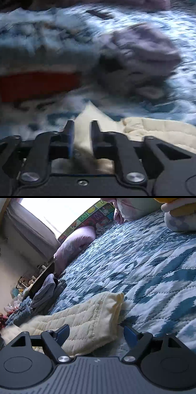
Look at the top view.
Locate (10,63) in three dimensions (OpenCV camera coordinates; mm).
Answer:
(-159, -62, 290)

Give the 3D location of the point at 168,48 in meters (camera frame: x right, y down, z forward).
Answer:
(0.177, -0.120, 0.406)

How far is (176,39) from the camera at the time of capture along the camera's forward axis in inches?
27.21

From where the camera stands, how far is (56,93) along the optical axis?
380mm

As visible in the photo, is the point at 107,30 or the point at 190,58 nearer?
the point at 190,58

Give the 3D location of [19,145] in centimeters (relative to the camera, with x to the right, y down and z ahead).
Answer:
(-4.0, 2.5, 8.3)

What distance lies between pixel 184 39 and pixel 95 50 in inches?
22.10

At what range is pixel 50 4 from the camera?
1366 mm

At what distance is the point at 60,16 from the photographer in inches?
15.31

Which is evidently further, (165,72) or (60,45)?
(165,72)

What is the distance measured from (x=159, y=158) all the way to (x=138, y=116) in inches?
11.15

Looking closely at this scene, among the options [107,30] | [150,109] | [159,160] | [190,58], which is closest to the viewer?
[159,160]

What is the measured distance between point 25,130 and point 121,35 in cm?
31.0

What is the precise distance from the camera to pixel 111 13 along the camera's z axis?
0.878 m

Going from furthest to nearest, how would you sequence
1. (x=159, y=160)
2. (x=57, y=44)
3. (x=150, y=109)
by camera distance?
(x=150, y=109) → (x=57, y=44) → (x=159, y=160)

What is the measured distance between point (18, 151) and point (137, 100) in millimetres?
332

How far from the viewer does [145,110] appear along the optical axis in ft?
1.190

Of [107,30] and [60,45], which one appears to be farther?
[107,30]

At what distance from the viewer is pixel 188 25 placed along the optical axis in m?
0.893

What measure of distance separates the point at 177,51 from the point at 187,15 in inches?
37.16

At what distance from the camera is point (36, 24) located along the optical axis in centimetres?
32.6

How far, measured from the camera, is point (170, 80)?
0.449 meters

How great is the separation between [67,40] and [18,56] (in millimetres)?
103
